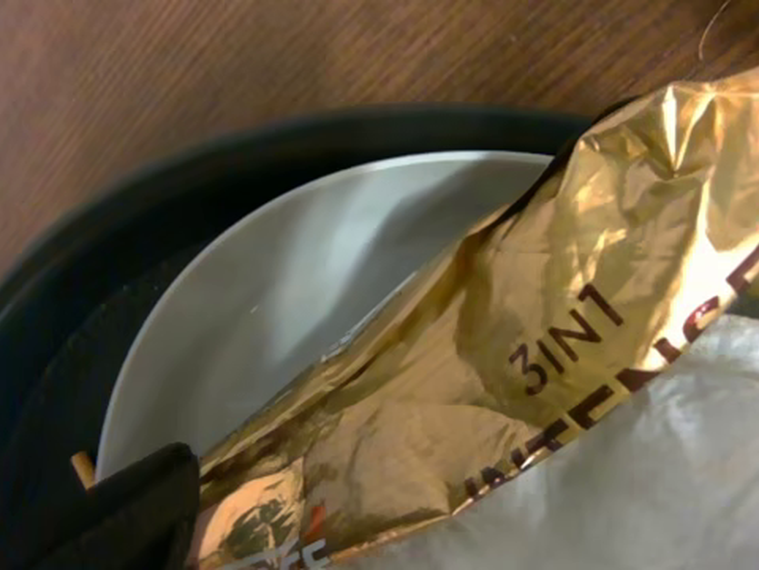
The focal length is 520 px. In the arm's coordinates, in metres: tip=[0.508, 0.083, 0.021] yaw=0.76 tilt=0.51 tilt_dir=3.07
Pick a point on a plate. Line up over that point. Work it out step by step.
Plate: at (302, 268)
Going straight down, the gripper lands at: (421, 472)
Error right in the picture ≈ -0.033 m
Error up in the picture ≈ 0.037 m
Picture right, in the arm's axes = (cos(yaw), sin(yaw)) = (cos(0.76), sin(0.76)) = (0.725, 0.689)
Picture up, in the arm's axes = (-sin(yaw), cos(yaw)) = (-0.689, 0.725)
Move = error right · picture right + error up · picture up = -0.033 · (0.725, 0.689) + 0.037 · (-0.689, 0.725) = (-0.049, 0.004) m
New position = tip + move = (0.508, 0.083) + (-0.049, 0.004) = (0.459, 0.087) m
Distance to move = √((-0.049)² + 0.004²) = 0.049 m
Already lined up (within 0.02 m)? 0.049 ≥ 0.02, so no
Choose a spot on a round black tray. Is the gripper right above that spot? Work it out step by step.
Round black tray: at (21, 387)
Going straight down, the gripper lands at: (421, 472)
Error right in the picture ≈ -0.146 m
Error up in the picture ≈ -0.004 m
Picture right, in the arm's axes = (cos(yaw), sin(yaw)) = (cos(0.76), sin(0.76)) = (0.725, 0.689)
Picture up, in the arm's axes = (-sin(yaw), cos(yaw)) = (-0.689, 0.725)
Move = error right · picture right + error up · picture up = -0.146 · (0.725, 0.689) + (-0.004) · (-0.689, 0.725) = (-0.103, -0.103) m
New position = tip + move = (0.508, 0.083) + (-0.103, -0.103) = (0.405, -0.020) m
Distance to move = √((-0.103)² + (-0.103)²) = 0.146 m
Lined up (within 0.02 m)? 0.146 ≥ 0.02, so no
